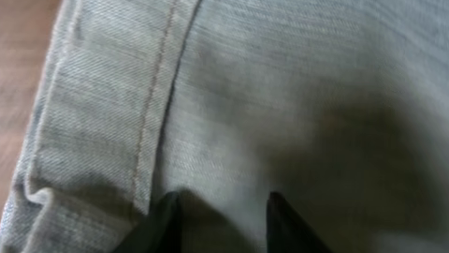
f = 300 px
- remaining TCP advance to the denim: 1.3 inches
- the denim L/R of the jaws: right
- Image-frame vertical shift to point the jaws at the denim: up
